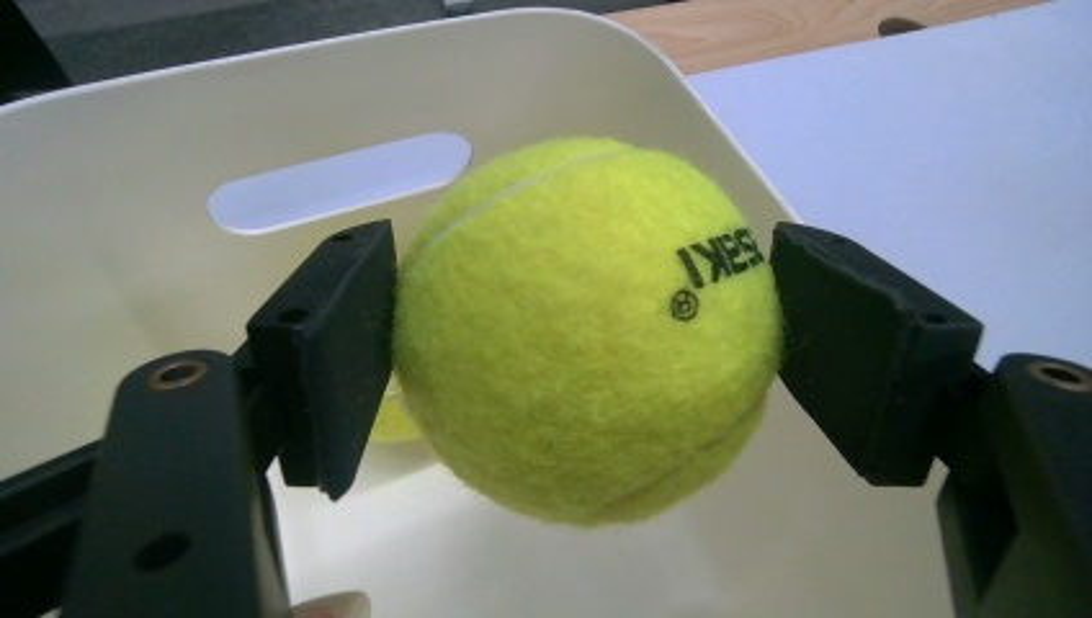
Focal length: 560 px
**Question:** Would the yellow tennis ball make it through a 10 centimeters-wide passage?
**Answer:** yep

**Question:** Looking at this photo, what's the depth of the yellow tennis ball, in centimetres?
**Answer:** The yellow tennis ball sits about 8 centimeters away.

